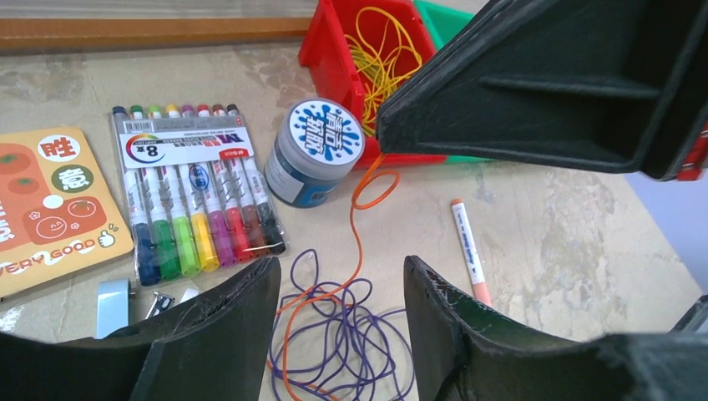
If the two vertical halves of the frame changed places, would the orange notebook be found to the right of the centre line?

Yes

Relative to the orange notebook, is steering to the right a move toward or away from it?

Away from

